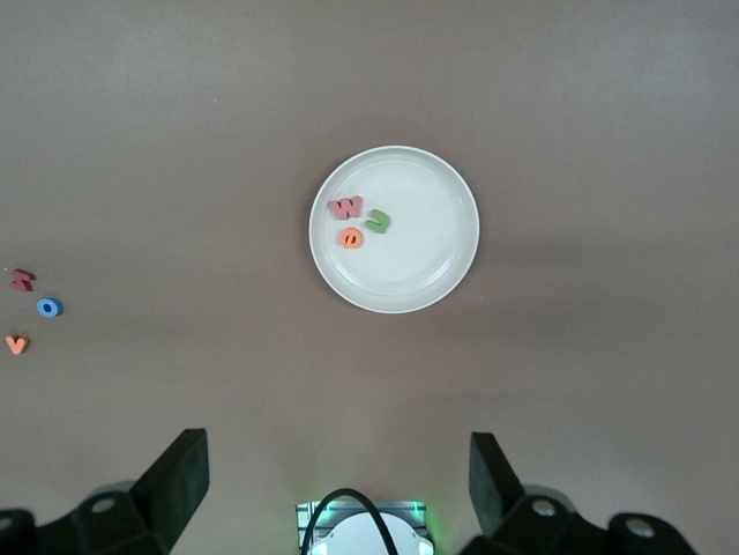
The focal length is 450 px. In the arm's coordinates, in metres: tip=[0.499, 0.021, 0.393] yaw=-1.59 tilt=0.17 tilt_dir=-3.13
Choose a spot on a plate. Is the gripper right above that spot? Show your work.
Plate: pixel (401, 263)
Going straight down, the gripper lands at: (358, 237)
Offset right in the image ≈ 0.052 m
Offset up in the image ≈ -0.033 m
Image right, in the arm's axes = (cos(yaw), sin(yaw)) = (cos(-1.59), sin(-1.59)) = (-0.019, -1.000)
Image up, in the arm's axes = (-sin(yaw), cos(yaw)) = (1.000, -0.019)
Move = offset right × image right + offset up × image up = 0.052 × (-0.019, -1.000) + (-0.033) × (1.000, -0.019) = (-0.034, -0.051) m
Target = tip + move = (0.499, 0.021) + (-0.034, -0.051) = (0.465, -0.030) m
Distance to move = √((-0.034)² + (-0.051)²) = 0.061 m
Lined up (within 0.02 m)? 0.061 ≥ 0.02, so no
